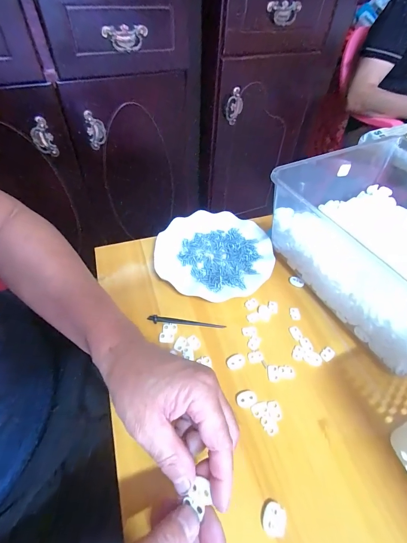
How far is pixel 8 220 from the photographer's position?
0.315m

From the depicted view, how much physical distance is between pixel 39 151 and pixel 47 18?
251mm

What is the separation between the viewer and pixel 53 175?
26.30 inches

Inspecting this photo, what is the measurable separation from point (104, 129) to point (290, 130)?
570 millimetres

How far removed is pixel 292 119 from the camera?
0.829m

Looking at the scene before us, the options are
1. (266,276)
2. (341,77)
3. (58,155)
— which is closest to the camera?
(266,276)

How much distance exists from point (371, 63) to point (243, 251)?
34.81 inches

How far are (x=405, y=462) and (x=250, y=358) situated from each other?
177mm

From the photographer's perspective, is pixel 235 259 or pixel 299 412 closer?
pixel 299 412

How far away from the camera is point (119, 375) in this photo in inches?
9.08

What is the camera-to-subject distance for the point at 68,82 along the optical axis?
0.564m

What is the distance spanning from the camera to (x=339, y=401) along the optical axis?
0.325m

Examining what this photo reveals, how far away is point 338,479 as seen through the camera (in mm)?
283

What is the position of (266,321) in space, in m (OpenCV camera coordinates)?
(0.088, 0.068, 0.388)

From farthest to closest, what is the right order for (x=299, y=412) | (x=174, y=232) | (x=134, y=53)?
(x=134, y=53) > (x=174, y=232) > (x=299, y=412)

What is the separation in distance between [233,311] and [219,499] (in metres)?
0.216

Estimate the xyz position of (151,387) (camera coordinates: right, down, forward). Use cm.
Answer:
(-3.9, 8.8, 22.1)

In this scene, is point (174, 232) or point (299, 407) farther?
point (174, 232)

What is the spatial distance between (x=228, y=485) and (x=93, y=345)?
0.151 metres

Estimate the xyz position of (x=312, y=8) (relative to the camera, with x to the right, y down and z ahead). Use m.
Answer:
(0.247, -0.596, 0.591)

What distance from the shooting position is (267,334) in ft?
1.231

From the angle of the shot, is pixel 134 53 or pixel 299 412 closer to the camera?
pixel 299 412

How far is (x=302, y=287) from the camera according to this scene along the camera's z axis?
42.5 centimetres
